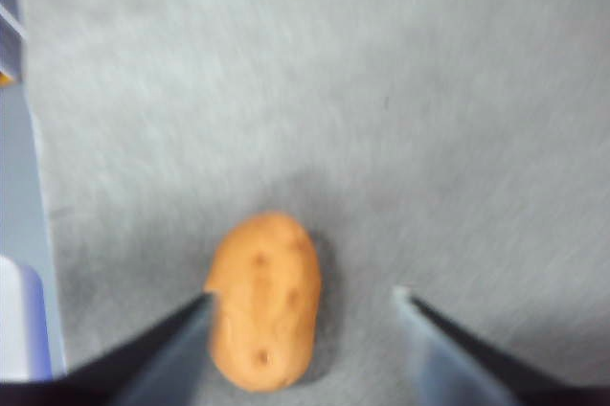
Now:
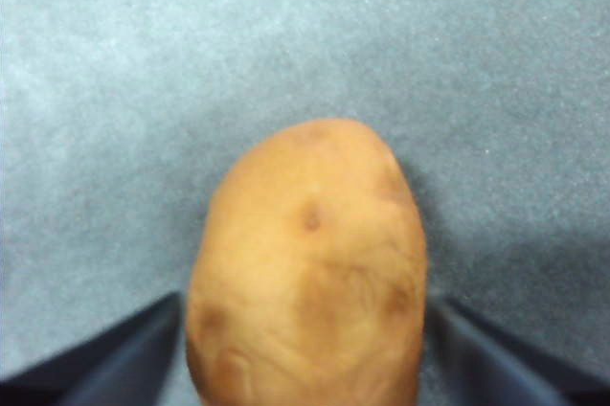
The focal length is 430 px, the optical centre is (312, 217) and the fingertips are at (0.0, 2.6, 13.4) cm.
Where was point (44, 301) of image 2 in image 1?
[114, 309]
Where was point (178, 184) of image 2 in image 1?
[196, 243]
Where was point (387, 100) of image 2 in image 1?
[313, 200]
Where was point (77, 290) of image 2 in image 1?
[134, 302]
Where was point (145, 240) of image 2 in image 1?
[175, 274]
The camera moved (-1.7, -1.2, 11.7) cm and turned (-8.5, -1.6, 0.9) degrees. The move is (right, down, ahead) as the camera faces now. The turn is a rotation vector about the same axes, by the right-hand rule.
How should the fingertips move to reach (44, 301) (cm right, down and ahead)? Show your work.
In image 1: (114, 309)
Lens distortion: small
Corrected for the turn = (114, 309) rotated by (8.5, 1.6, -0.9) degrees = (133, 246)
Disparity in x = 133 - 44 = 89 px
Pixels from centre = 133 - 312 = -179 px
Depth = (focal length * move right - pixels from centre * move ahead) / disparity = (430 * (-1.7) - (-179) * 11.7) / 89 = (-731 - (-2094.3)) / 89 = 1363.3 / 89 = 15.3 cm
Right of the camera: about -9.4 cm
Down from the camera: about 2.9 cm
From the fingertips = (right, down, depth) - fingertips = (-9.4, 2.9, 15.3) - (0.0, 2.6, 13.4) = (-9.4, 0.3, 1.9) cm
Between the fingers? no
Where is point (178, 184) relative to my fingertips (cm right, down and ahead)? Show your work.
In image 1: (196, 243)
Lens distortion: small, but the point shifts too little to triangulate reliably
Depth by eye: about 14.8 cm
Right of the camera = (x - centre x) * depth / focal length = (178 - 312) * 14.8 / 430 = -4.6 cm
Down from the camera = (y - centre y) * depth / focal length = (184 - 217) * 14.8 / 430 = -1.1 cm
From the fingertips = (right, down, depth) - fingertips = (-4.6, -1.1, 14.8) - (0.0, 2.6, 13.4) = (-4.6, -3.7, 1.4) cm
Between the fingers? no
